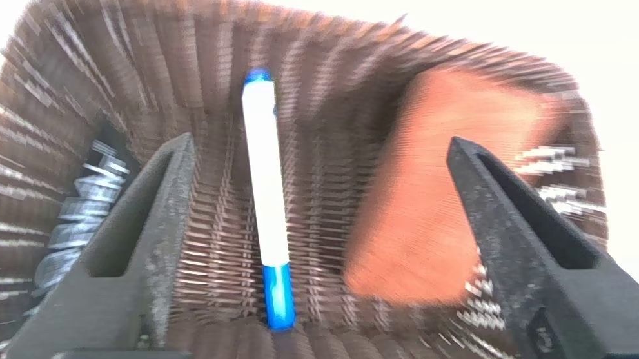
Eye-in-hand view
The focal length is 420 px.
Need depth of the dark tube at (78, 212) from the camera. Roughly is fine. That's 0.23 meters.
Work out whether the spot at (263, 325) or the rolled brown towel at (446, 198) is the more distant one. The spot at (263, 325) is the more distant one.
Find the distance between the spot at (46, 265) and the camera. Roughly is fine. Roughly 0.20 meters from the viewpoint.
